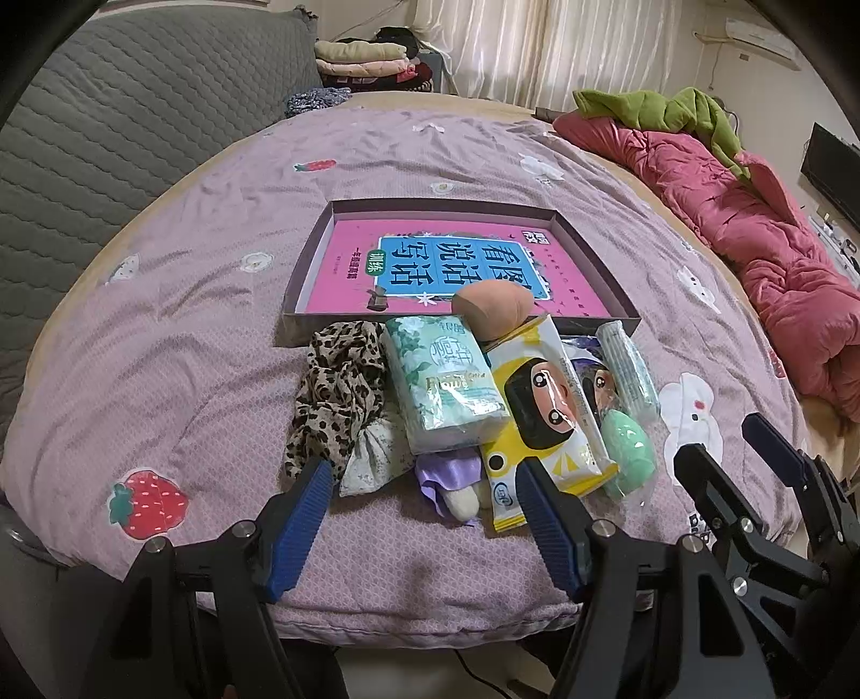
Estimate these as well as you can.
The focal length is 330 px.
From this photo, how wide is the tissue pack at (x=441, y=377)? (Unit: inches) No need to be exact.
approx. 2 inches
For the tissue pack at (x=441, y=377) and the plush doll at (x=492, y=307), which is farther from the camera?
the plush doll
Can u tell how long the tissue pack at (x=441, y=377) is
(Unit: inches) No need to be exact.
approx. 3 inches
Is it the shallow box at (x=301, y=327) or the leopard-print scarf at (x=336, y=387) that's closer to the camera?
the leopard-print scarf
what depth is the yellow wipes pack at (x=543, y=409) at
(Unit: inches) No need to be exact.
approx. 7 inches
